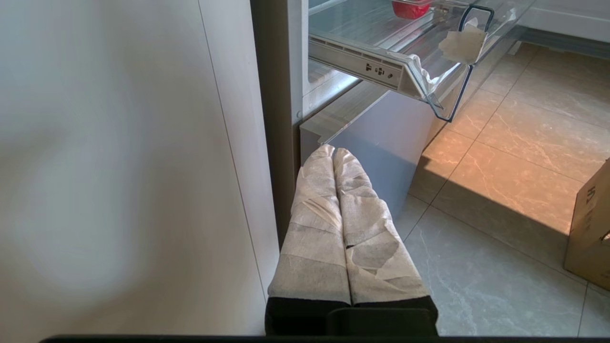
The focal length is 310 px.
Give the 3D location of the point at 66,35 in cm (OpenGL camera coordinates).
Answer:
(-17.1, 9.9, -22.7)

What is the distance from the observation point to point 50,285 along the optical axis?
12.15 inches

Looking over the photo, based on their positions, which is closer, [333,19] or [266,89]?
[266,89]

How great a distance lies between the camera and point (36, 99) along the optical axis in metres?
0.232

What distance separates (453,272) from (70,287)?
1.180m

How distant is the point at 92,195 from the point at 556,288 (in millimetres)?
1433

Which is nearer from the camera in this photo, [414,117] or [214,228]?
[214,228]

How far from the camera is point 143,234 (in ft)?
1.221

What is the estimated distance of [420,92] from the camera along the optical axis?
1.331ft

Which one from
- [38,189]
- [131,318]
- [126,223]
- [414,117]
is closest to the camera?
[38,189]

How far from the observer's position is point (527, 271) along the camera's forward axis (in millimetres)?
1155

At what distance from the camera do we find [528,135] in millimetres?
1705

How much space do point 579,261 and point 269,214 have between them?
118.9 cm

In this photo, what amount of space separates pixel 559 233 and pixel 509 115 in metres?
0.826

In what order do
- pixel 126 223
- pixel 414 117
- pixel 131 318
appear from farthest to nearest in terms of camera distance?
pixel 414 117 → pixel 131 318 → pixel 126 223

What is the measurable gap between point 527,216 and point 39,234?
5.251 ft

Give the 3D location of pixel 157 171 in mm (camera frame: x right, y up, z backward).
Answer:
(-160, 3, -346)

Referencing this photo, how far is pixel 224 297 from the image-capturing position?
0.608 metres

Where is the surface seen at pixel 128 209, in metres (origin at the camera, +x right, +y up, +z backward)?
(-0.189, -0.040, -0.340)

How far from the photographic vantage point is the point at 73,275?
323 mm

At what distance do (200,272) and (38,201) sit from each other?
0.281m

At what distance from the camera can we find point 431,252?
1212 mm

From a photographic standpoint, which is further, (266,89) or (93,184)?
(266,89)
